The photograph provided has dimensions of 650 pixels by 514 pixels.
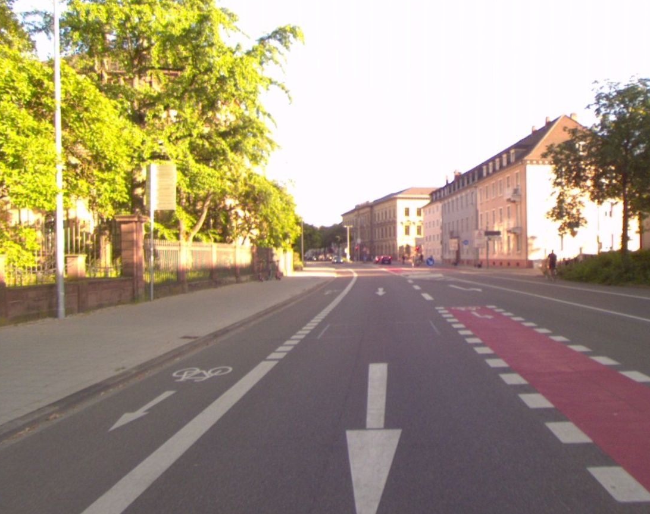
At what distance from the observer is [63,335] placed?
11920 mm

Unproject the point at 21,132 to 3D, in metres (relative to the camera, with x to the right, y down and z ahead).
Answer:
(-6.39, -2.67, 12.65)

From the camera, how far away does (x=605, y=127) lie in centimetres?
2467

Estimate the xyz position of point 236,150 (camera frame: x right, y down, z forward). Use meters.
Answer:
(-4.01, -5.06, 26.66)

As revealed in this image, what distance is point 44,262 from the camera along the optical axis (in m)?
18.7

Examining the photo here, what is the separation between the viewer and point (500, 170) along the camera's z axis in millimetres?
60893

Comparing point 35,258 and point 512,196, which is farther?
point 512,196

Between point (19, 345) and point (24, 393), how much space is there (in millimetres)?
3926

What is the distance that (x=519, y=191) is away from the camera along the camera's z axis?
57.0 meters

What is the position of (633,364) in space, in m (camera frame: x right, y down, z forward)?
(4.44, 1.55, 7.25)

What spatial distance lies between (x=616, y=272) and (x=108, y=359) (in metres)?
23.7

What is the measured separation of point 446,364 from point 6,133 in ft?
34.7

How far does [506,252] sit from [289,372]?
5734 cm

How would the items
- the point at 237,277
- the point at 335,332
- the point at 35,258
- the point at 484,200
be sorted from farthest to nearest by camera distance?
1. the point at 484,200
2. the point at 237,277
3. the point at 35,258
4. the point at 335,332

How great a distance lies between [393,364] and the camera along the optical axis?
8175 mm

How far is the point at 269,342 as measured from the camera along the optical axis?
433 inches

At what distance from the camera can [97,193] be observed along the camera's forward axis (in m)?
16.5

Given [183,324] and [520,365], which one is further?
[183,324]

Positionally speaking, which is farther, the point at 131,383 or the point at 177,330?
the point at 177,330

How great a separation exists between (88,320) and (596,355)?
38.7 ft

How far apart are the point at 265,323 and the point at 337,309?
3416 mm

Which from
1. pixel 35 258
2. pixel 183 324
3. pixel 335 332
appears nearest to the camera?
pixel 335 332

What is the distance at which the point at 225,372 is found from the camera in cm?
830
